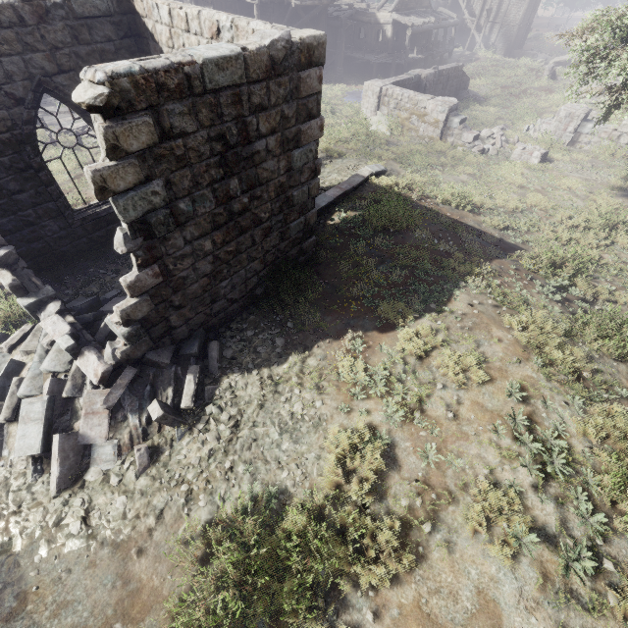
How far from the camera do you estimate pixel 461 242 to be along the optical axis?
29.9ft

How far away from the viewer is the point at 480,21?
146 feet

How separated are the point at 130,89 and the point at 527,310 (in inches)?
300

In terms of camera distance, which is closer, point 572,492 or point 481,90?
point 572,492

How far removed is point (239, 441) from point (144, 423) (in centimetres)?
172

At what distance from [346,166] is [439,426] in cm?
1142

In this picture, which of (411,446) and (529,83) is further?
(529,83)

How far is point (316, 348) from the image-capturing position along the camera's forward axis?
6.82 metres

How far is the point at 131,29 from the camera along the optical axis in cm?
773

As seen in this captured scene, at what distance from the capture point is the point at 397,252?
8.38 m

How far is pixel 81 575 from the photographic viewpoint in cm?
419

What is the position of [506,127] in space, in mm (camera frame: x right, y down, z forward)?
(12655, -12269, 20609)

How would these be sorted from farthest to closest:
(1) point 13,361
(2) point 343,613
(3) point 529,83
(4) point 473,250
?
(3) point 529,83, (4) point 473,250, (1) point 13,361, (2) point 343,613

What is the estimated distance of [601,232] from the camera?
11.1 m

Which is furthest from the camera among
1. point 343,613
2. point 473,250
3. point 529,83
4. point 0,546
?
point 529,83

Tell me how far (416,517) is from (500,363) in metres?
2.98

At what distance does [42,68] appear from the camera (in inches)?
271

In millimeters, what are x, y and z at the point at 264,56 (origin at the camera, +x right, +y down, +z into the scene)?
(-751, -3906, 4762)

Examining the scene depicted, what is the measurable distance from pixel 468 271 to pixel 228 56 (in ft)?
21.5

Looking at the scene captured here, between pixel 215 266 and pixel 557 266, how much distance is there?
936 cm

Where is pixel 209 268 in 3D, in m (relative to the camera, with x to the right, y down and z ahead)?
(-2.05, -0.90, 6.17)

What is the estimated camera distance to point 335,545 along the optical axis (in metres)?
4.15

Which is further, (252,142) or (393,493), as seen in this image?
(252,142)
